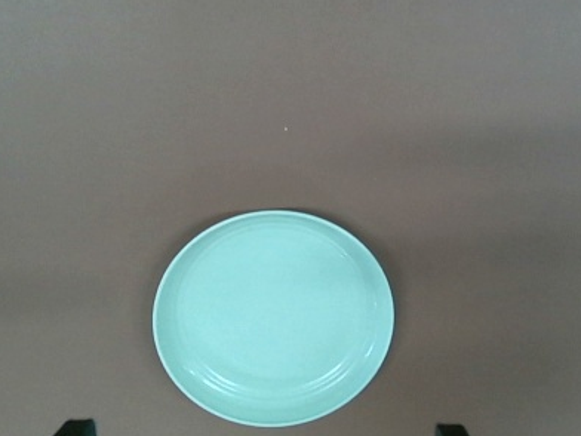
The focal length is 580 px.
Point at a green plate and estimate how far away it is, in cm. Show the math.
Position in the image: (273, 306)
Edge pixels: (153, 318), (393, 318)
Apparent size = 393 − 153 = 240 px
Actual size ≈ 19.8 cm
Depth = focal length × actual size / apparent size = 580 × 19.8 / 240 = 47.9 cm
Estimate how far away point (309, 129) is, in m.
0.45
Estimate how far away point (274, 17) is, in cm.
42.3
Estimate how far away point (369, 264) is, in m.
0.47
